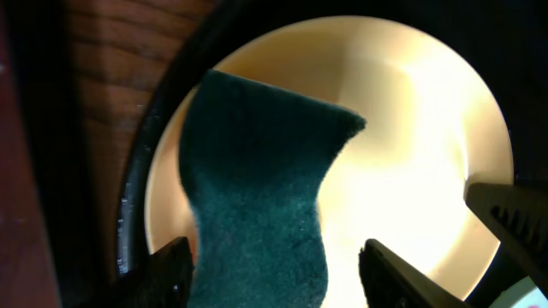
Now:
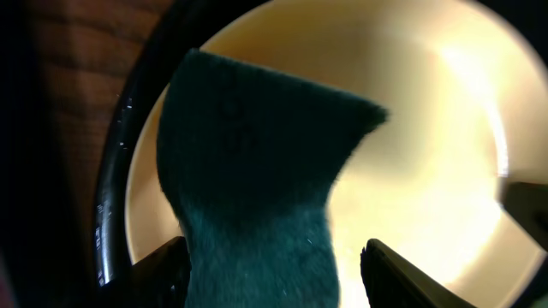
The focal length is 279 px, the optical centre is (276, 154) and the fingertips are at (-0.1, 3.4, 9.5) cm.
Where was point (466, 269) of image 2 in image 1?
[441, 260]
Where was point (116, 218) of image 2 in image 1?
[137, 210]
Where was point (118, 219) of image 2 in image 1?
[138, 211]
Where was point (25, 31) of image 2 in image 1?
[63, 51]
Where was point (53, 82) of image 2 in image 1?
[84, 94]
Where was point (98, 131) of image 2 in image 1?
[121, 136]
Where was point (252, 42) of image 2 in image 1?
[258, 62]
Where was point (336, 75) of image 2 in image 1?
[322, 90]
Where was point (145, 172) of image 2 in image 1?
[164, 170]
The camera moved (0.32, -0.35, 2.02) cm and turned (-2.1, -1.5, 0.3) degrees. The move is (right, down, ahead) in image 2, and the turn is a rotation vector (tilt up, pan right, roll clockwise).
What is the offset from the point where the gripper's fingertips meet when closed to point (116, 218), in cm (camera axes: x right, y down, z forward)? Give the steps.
Match in image 1: (137, 210)
Lens distortion: small
With the camera's turn undone = (137, 210) rotated by (2.1, 1.5, -0.3) degrees = (147, 199)
Disparity in x = 147 - 116 = 31 px
Pixels from centre = 147 - 276 = -129 px
Depth = (focal length * move right - pixels from centre * move ahead) / disparity = (279 * 0.32 - (-129) * 2.02) / 31 = (89.28 - (-260.58)) / 31 = 349.86 / 31 = 11.3 cm
Right of the camera = (x - centre x) * depth / focal length = (116 - 276) * 11.3 / 279 = -6.5 cm
Down from the camera = (y - centre y) * depth / focal length = (218 - 154) * 11.3 / 279 = 2.6 cm
From the fingertips = (right, down, depth) - fingertips = (-6.5, 2.6, 11.3) - (-0.1, 3.4, 9.5) = (-6.4, -0.8, 1.8) cm
Between the fingers? no
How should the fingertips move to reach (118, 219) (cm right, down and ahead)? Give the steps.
Match in image 1: (138, 211)
Lens distortion: small
With the camera's turn undone = (138, 211) rotated by (2.1, 1.5, -0.3) degrees = (148, 200)
Disparity in x = 148 - 118 = 30 px
Pixels from centre = 148 - 276 = -128 px
Depth = (focal length * move right - pixels from centre * move ahead) / disparity = (279 * 0.32 - (-128) * 2.02) / 30 = (89.28 - (-258.56)) / 30 = 347.84 / 30 = 11.6 cm
Right of the camera = (x - centre x) * depth / focal length = (118 - 276) * 11.6 / 279 = -6.6 cm
Down from the camera = (y - centre y) * depth / focal length = (219 - 154) * 11.6 / 279 = 2.7 cm
From the fingertips = (right, down, depth) - fingertips = (-6.6, 2.7, 11.6) - (-0.1, 3.4, 9.5) = (-6.5, -0.7, 2.1) cm
Between the fingers? no
